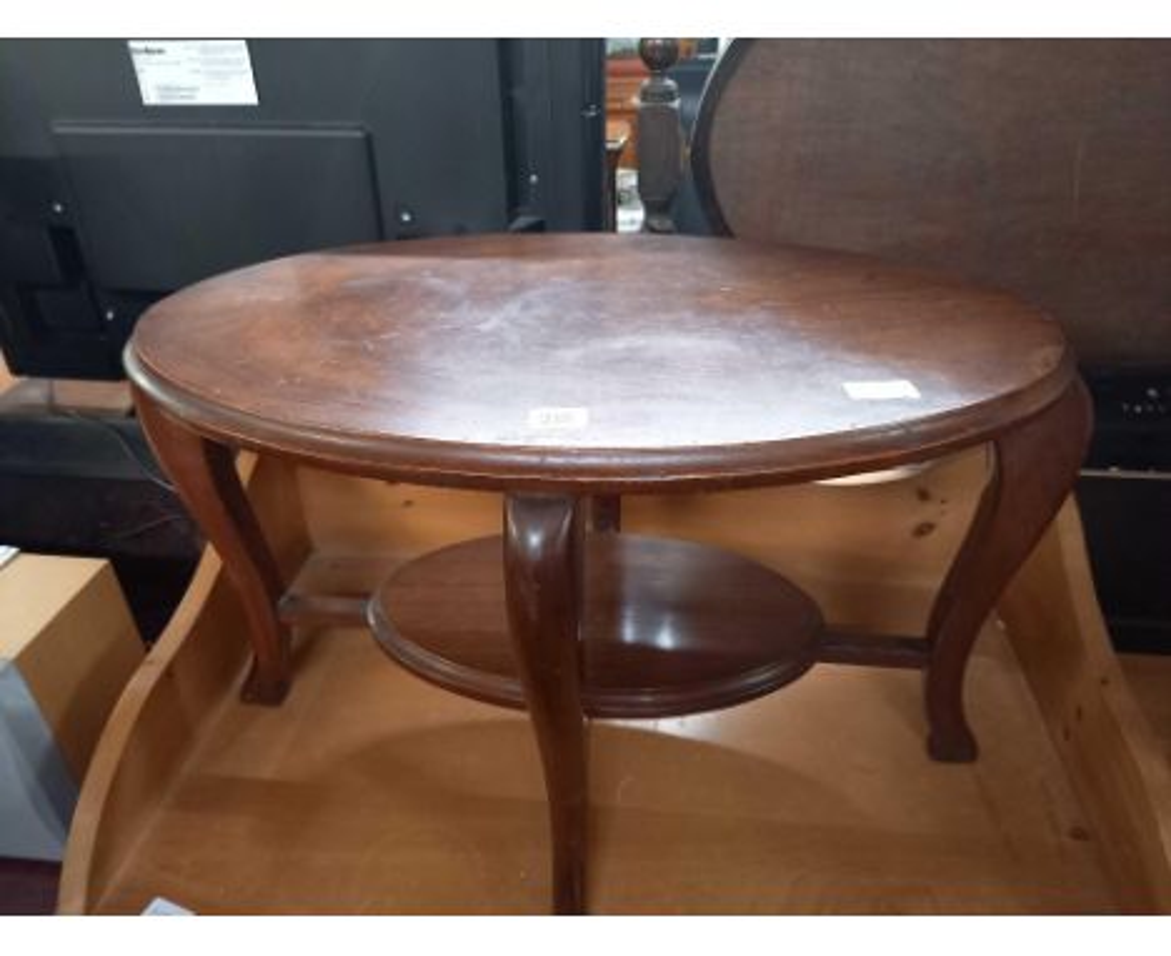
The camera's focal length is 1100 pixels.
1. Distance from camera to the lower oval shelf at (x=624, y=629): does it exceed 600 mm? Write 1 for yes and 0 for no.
1
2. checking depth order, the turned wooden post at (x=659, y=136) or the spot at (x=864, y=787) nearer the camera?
the spot at (x=864, y=787)
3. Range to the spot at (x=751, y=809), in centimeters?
120.4 cm
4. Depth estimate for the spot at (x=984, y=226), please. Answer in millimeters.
1405 mm
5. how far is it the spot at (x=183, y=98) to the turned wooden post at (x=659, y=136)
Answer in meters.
0.584 m
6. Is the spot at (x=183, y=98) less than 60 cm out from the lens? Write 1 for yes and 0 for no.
0
